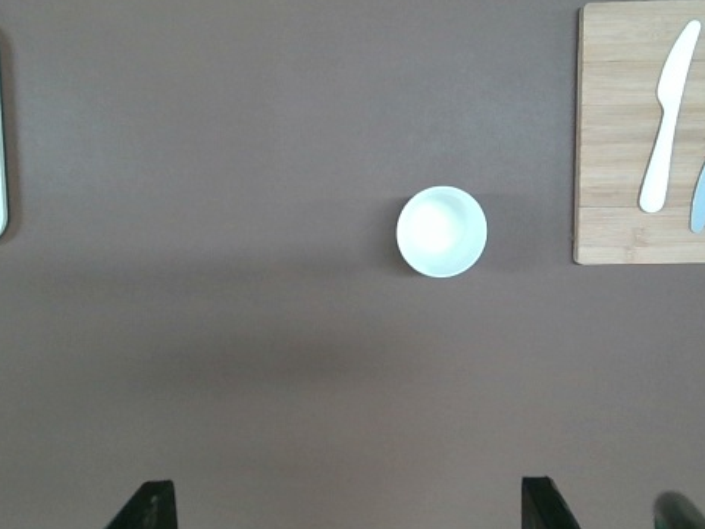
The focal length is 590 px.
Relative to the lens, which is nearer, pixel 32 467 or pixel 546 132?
pixel 546 132

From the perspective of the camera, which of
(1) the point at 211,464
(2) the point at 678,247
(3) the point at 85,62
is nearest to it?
(2) the point at 678,247

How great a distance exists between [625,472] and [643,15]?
44.7cm

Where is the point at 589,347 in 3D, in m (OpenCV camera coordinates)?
(0.237, 0.084, 0.574)

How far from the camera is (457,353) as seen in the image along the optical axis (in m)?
0.587

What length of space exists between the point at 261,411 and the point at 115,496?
190 mm

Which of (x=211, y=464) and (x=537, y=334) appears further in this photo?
(x=211, y=464)

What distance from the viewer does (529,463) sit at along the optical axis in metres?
0.594

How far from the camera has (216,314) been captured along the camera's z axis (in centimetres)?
60.4

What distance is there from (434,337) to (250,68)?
31.7 centimetres

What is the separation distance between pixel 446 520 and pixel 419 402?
0.441ft

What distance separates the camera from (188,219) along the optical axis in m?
0.594

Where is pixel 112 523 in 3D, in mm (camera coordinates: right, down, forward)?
(-52, 56, 128)

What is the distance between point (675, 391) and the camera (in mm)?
570

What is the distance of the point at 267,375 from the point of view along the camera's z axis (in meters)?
0.608

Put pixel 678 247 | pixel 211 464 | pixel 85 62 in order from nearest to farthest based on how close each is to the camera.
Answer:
pixel 678 247 < pixel 85 62 < pixel 211 464

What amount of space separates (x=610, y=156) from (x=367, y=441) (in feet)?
1.215

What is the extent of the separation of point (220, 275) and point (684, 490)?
0.527m

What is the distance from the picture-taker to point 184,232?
0.596m

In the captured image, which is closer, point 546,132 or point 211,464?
point 546,132

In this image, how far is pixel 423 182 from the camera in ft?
1.869

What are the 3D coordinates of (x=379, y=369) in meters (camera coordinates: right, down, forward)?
(0.028, 0.107, 0.596)

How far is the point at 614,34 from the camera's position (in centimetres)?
52.2
